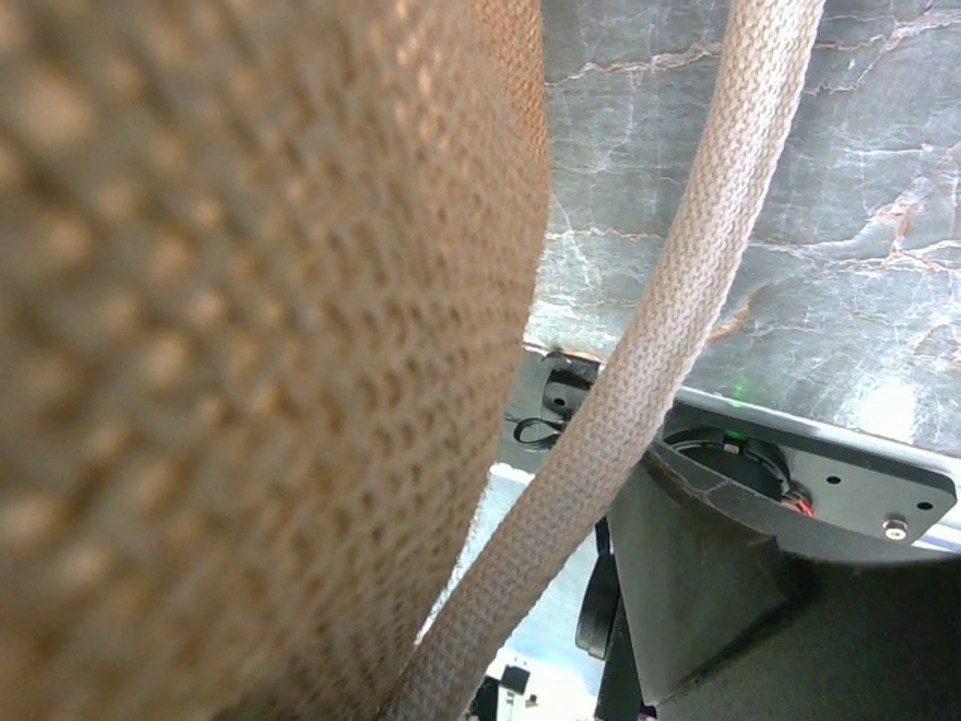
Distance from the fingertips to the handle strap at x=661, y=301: six centimetres.
